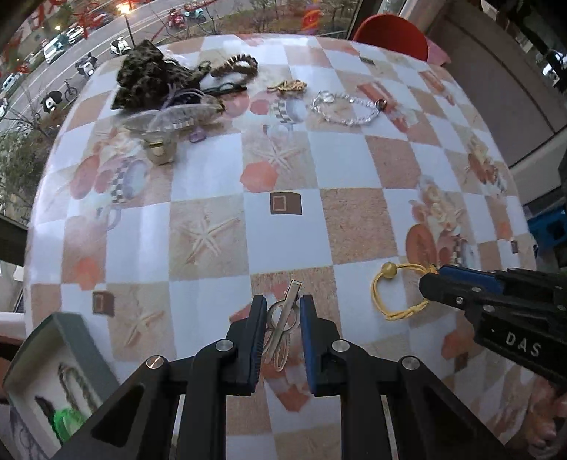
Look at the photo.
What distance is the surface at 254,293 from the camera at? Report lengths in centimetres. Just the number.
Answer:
16.2
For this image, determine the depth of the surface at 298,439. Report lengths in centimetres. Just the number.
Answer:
12.6
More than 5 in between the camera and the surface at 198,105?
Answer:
Yes.
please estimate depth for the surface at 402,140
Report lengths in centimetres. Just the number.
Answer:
23.0
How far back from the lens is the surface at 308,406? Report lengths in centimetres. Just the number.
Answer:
13.8
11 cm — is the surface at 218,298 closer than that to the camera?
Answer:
No.
